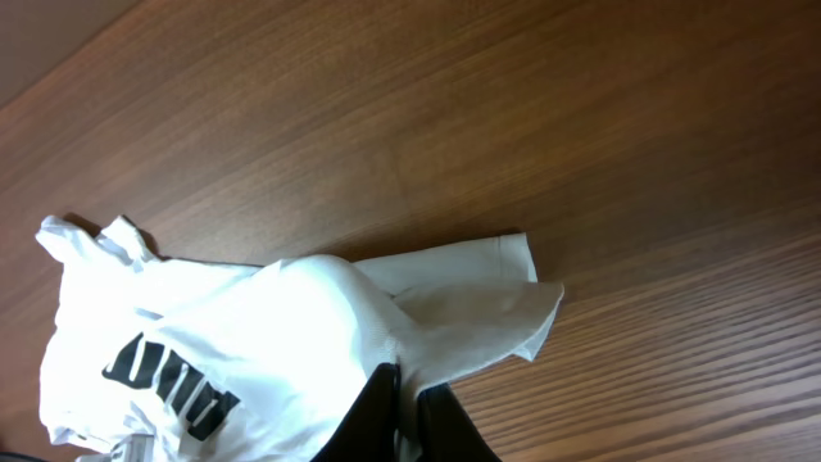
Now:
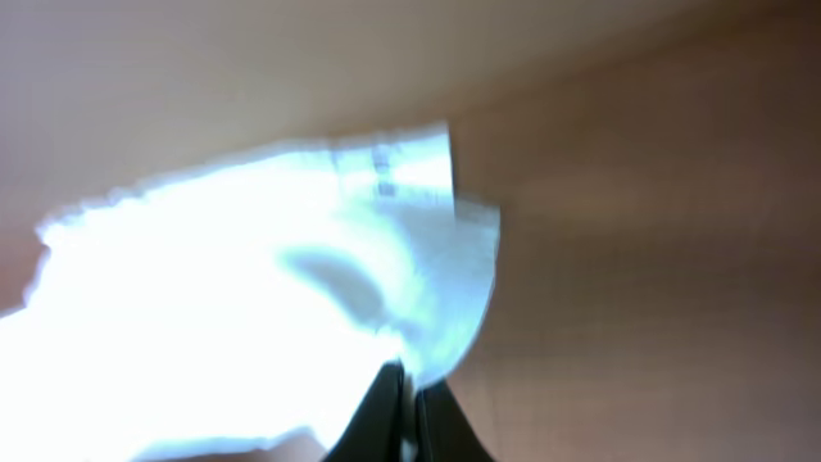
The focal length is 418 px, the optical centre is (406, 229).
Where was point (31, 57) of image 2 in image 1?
out of view
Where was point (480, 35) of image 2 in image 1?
out of view
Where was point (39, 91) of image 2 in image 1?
out of view
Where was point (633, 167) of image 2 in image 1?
out of view
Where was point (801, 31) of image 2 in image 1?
out of view
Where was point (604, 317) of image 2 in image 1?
[475, 39]
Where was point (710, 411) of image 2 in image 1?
[571, 93]
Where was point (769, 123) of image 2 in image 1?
out of view
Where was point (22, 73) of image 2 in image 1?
out of view
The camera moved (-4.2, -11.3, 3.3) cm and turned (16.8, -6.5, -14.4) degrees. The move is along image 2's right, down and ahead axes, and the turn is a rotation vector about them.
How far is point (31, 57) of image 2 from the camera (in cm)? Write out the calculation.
Match in image 1: out of view, so can't triangulate
Estimated depth ~ 27.5 cm
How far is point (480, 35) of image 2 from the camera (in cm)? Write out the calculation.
Match in image 1: out of view, so can't triangulate
Estimated depth ~ 32.4 cm
